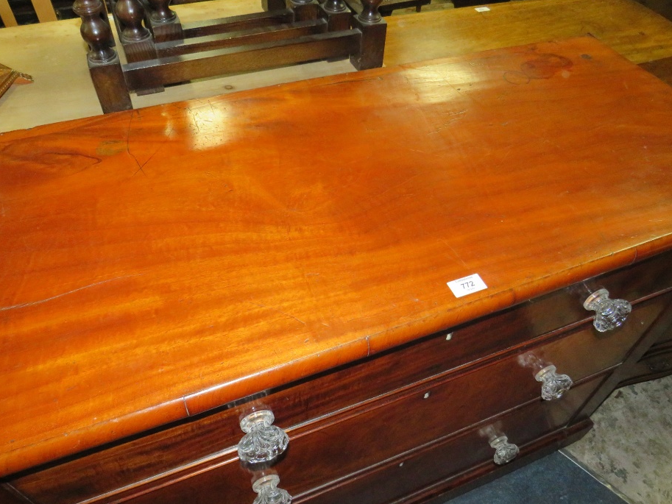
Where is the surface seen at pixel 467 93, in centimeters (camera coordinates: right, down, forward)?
(22, -27, 90)

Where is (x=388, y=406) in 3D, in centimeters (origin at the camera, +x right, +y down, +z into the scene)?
(8, 23, 78)

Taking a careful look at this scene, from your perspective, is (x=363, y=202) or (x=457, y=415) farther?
(x=457, y=415)

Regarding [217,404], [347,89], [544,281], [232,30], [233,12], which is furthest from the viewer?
[233,12]

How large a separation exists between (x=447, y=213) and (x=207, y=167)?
0.34 m

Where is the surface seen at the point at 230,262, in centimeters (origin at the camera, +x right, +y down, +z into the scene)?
(-12, 1, 63)

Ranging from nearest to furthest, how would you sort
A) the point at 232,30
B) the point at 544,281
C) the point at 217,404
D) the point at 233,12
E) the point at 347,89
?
the point at 217,404, the point at 544,281, the point at 347,89, the point at 232,30, the point at 233,12

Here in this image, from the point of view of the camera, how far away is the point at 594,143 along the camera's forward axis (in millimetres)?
825

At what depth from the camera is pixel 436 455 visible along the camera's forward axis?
1019 mm

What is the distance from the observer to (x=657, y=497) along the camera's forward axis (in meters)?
1.33

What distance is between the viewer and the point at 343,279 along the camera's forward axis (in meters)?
0.62

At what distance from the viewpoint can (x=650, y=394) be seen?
1.54 m

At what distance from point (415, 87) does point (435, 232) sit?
0.33m

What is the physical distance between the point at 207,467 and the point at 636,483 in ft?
3.87

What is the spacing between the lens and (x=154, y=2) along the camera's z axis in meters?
0.97

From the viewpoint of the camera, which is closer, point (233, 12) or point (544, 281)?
point (544, 281)

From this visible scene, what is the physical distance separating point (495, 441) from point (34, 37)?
4.40 feet

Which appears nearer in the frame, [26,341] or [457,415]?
[26,341]

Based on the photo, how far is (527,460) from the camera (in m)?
1.28

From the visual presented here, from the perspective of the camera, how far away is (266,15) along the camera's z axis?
1079 millimetres

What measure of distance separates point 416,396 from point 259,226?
353 millimetres

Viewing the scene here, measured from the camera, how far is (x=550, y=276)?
0.64 meters

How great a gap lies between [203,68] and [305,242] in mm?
520
